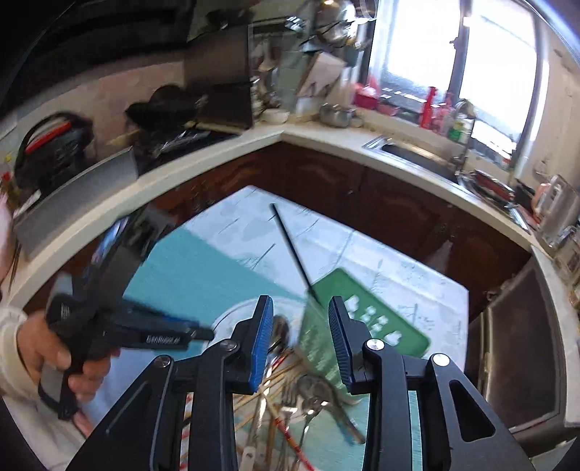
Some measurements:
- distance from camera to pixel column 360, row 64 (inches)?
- 49.9 in
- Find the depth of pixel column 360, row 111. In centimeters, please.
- 129.9 cm
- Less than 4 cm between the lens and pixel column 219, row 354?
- No
